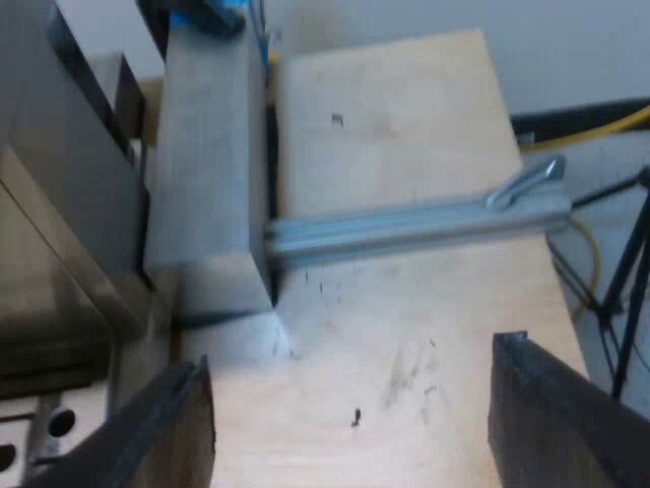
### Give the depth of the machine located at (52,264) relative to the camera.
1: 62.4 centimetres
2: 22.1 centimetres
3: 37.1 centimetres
3

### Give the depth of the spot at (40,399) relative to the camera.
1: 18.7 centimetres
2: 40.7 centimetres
2

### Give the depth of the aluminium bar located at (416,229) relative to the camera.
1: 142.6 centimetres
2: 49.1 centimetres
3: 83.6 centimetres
2

